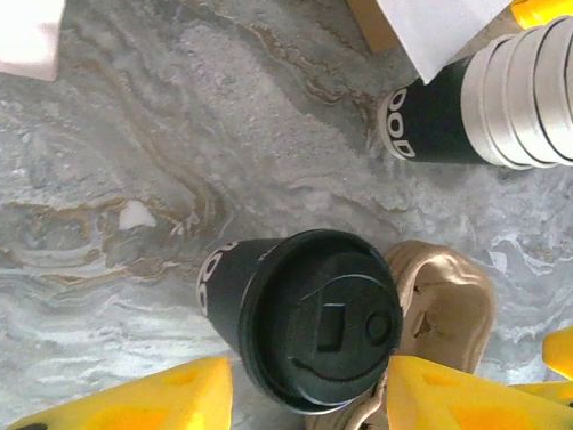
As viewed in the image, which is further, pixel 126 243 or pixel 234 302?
pixel 126 243

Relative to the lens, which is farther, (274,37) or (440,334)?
(440,334)

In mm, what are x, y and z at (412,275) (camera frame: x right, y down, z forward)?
(84, 40, 295)

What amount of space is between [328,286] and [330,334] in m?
0.023

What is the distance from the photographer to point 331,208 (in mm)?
350

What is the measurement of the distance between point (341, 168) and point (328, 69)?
0.253 ft

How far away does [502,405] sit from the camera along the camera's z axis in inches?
2.68

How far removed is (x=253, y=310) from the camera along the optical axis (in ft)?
0.652

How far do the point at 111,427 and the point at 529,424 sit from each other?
0.063 meters

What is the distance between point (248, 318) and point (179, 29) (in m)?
0.194

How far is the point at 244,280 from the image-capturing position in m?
0.210

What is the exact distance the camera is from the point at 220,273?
0.823 ft

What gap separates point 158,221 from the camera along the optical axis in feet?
0.933

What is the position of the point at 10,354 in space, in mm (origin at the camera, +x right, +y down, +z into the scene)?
(-150, 76, 247)

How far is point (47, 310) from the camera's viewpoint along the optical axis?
255 millimetres

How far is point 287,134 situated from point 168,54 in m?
0.097

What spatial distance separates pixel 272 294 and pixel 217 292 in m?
0.057

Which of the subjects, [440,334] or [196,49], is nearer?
[196,49]

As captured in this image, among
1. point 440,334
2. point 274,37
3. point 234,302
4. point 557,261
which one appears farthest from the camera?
point 557,261

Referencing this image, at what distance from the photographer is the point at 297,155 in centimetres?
33.3

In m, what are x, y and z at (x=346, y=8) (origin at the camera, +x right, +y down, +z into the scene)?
(0.047, -0.164, 0.351)

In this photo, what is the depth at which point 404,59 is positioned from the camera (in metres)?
0.383

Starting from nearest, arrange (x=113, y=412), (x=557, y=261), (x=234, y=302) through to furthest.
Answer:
1. (x=113, y=412)
2. (x=234, y=302)
3. (x=557, y=261)
